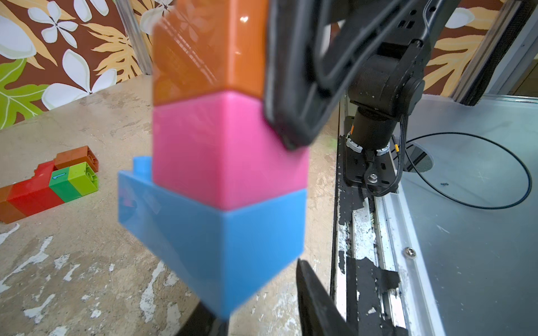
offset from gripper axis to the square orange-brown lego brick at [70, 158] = Left: 30 centimetres, down: 3 centimetres
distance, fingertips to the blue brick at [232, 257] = 7 centimetres
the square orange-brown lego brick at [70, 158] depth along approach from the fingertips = 19 centimetres
